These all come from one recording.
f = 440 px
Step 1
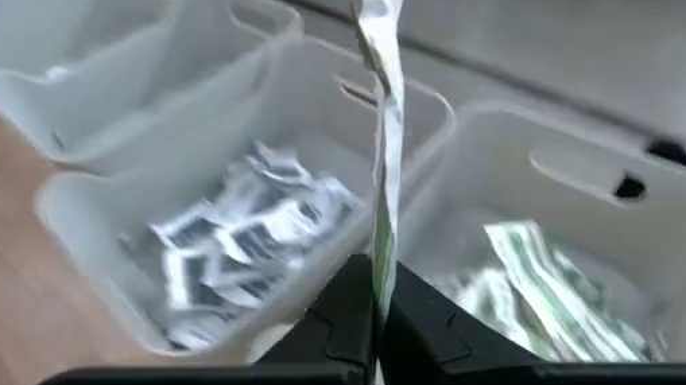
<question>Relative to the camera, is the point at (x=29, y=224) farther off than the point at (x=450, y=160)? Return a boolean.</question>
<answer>true</answer>
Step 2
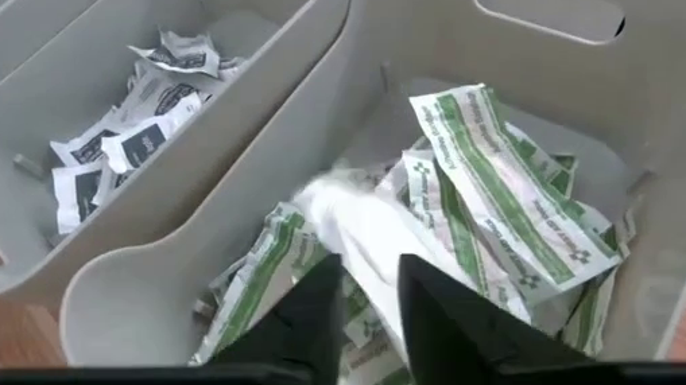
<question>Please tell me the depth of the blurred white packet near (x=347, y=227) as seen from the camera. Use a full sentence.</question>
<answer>The distance from the camera to the blurred white packet near (x=347, y=227) is 5.8 inches.</answer>
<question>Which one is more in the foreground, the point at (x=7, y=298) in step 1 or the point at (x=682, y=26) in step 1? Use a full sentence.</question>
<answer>Of the point at (x=7, y=298) in step 1 and the point at (x=682, y=26) in step 1, the shallower in depth is the point at (x=7, y=298) in step 1.</answer>
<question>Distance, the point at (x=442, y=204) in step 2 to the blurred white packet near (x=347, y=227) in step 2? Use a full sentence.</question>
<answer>Taking depth into account, the point at (x=442, y=204) in step 2 and the blurred white packet near (x=347, y=227) in step 2 are 1.4 inches apart.</answer>
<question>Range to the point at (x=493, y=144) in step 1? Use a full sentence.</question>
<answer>The point at (x=493, y=144) in step 1 appears at a camera distance of 9.9 inches.</answer>
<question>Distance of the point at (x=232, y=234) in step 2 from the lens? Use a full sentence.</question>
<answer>In camera coordinates, the point at (x=232, y=234) in step 2 has a depth of 6.9 inches.</answer>
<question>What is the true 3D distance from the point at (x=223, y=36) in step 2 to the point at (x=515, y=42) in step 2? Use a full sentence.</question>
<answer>The Euclidean distance from the point at (x=223, y=36) in step 2 to the point at (x=515, y=42) in step 2 measures 7.0 inches.</answer>
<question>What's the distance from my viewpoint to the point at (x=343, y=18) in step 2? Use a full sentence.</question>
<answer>The distance between the lens and the point at (x=343, y=18) in step 2 is 7.0 inches.</answer>
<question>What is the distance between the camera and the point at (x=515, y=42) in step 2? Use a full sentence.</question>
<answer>The distance between the lens and the point at (x=515, y=42) in step 2 is 7.3 inches.</answer>
